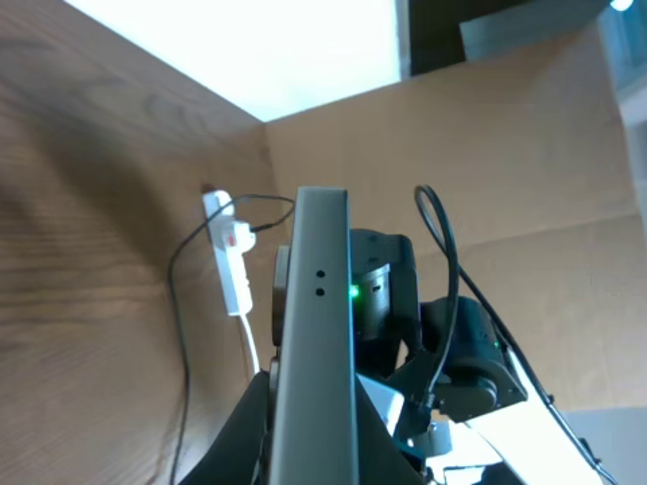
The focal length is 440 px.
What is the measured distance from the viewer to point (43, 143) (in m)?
0.40

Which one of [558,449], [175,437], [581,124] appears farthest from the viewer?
[581,124]

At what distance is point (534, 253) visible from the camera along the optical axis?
984 millimetres

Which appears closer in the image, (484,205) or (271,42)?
(271,42)

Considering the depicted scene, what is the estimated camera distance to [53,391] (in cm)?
35.4

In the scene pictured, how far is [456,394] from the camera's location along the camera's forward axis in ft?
0.97

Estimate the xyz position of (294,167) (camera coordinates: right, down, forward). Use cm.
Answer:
(-7.4, -18.7, 109.7)

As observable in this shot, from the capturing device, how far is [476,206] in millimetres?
1008

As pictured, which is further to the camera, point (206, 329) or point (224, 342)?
point (224, 342)

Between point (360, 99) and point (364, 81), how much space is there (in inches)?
2.49

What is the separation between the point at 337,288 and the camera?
9.0cm

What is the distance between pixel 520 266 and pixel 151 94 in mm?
823

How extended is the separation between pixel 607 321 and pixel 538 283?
15.3 centimetres

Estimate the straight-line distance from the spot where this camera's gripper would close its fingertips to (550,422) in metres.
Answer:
0.31

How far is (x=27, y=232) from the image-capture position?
1.177 ft

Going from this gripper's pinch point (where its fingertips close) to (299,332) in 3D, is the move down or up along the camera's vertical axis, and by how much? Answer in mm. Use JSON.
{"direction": "up", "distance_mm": 17}

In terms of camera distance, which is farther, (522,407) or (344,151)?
(344,151)

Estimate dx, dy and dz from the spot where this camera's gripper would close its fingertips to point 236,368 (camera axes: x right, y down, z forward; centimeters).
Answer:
(-13.4, 16.9, 60.2)

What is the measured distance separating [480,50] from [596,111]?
27.6cm

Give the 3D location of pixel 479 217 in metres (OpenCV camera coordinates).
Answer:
(0.348, -0.056, 1.007)

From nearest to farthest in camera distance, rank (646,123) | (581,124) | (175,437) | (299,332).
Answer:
1. (299,332)
2. (175,437)
3. (581,124)
4. (646,123)

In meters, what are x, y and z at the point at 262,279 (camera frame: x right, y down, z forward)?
(-0.125, 0.075, 0.880)

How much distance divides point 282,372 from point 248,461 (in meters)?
0.02

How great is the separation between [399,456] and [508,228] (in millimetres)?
1014

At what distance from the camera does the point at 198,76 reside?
751 millimetres

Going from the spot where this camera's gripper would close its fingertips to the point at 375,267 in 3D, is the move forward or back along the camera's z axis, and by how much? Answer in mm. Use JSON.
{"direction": "forward", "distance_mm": 191}

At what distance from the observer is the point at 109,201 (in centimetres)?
47.2
